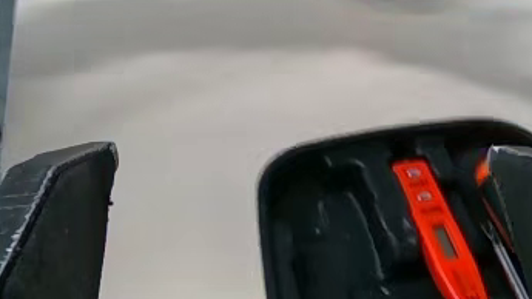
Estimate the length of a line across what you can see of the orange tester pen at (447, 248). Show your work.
Actual size ≈ 1.8 cm
Edge pixels: (425, 259), (464, 241)
Apparent size = √((464 − 425)² + (259 − 241)²) = 43 px
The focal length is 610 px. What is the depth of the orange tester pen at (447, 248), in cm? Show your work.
Distance from the camera = focal length × actual size / apparent size = 610 × 1.8 / 43 = 25.5 cm
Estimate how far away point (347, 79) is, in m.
0.35
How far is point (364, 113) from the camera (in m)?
0.33
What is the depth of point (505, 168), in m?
0.10
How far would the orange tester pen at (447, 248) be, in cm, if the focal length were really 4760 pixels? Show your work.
Distance from the camera = focal length × actual size / apparent size = 4760 × 1.8 / 43 = 199.3 cm
